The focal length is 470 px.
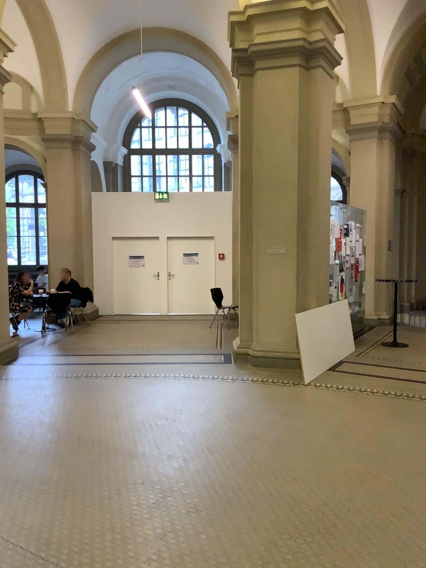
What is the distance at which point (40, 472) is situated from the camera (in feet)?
10.8

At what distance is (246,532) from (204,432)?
146 centimetres

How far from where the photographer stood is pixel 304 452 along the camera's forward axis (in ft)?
11.9

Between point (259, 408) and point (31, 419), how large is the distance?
2156 millimetres

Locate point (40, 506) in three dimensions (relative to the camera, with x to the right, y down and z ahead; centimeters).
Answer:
(-106, 136, 287)

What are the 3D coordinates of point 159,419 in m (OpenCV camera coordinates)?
(-0.50, 1.26, 4.35)

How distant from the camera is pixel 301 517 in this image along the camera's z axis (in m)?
2.75

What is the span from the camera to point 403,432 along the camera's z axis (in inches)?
159

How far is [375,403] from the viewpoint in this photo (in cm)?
476

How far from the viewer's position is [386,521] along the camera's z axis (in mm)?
2701

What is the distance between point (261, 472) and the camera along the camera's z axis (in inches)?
130

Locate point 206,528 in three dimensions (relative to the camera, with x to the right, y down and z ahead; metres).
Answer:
(-0.04, 1.38, 2.64)

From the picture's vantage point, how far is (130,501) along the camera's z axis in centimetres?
293

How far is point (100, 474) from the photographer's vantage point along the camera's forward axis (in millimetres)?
3273
